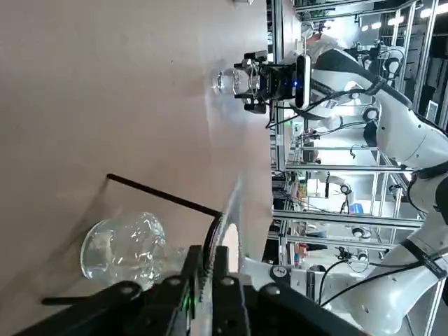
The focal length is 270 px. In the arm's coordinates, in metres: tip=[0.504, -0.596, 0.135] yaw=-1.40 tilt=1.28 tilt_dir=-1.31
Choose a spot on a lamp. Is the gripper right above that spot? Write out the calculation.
Lamp: at (122, 248)
Where the gripper would land: (36, 238)
Gap right in the image: about 0.052 m
Gap up in the image: about -0.019 m
Image right, in the arm's axes = (cos(yaw), sin(yaw)) = (cos(-1.40), sin(-1.40)) = (0.170, -0.985)
Image up, in the arm's axes = (-sin(yaw), cos(yaw)) = (0.985, 0.170)
Move = gap right * image right + gap up * image up = 0.052 * (0.170, -0.985) + (-0.019) * (0.985, 0.170) = (-0.010, -0.054) m
New position = tip + move = (0.504, -0.596) + (-0.010, -0.054) = (0.494, -0.650) m
Length of the move = sqrt((-0.010)^2 + (-0.054)^2) = 0.055 m
Lined up (within 0.02 m)? 0.055 >= 0.02, so no
